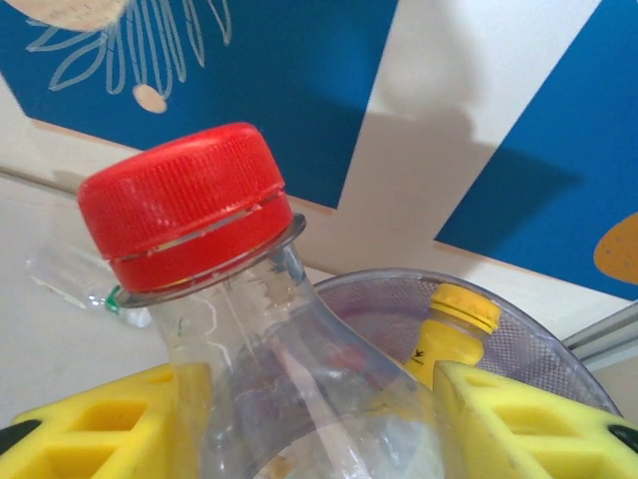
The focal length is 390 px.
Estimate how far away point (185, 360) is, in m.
0.073
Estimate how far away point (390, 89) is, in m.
0.334
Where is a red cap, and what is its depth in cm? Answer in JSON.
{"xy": [171, 192], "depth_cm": 6.0}
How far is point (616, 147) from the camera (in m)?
0.320
